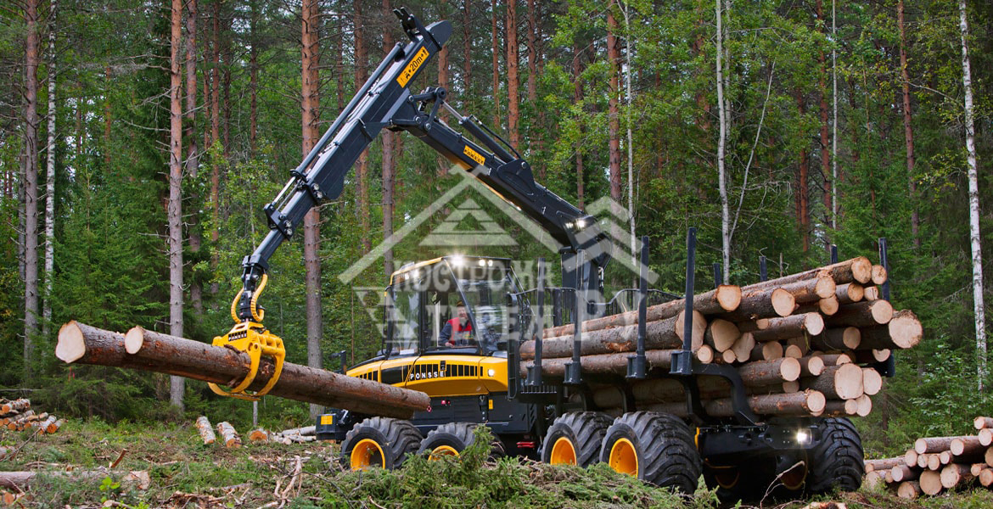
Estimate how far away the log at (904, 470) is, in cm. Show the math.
Opposite edges: (890, 472), (918, 472)
Physical span ≈ 34.0 cm
Apparent span = 918 - 890 = 28 px
Focal length ≈ 880 px
Depth = focal length · physical span / apparent span = 880 · 34.0 / 28 = 1068.6 cm
